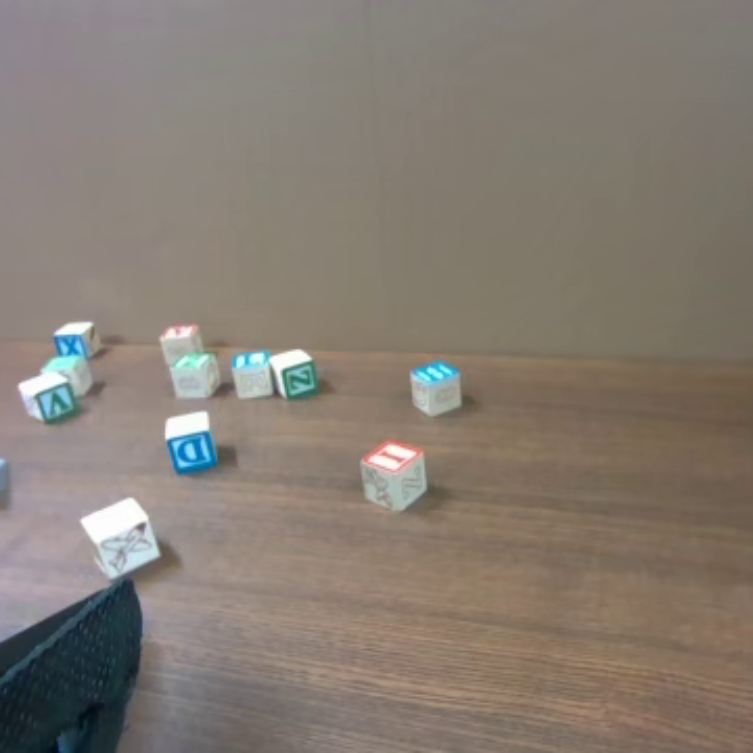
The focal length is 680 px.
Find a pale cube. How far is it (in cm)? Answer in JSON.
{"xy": [120, 530], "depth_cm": 37.6}
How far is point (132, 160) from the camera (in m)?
0.630
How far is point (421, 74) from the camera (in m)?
0.544
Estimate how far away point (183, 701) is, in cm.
30.2
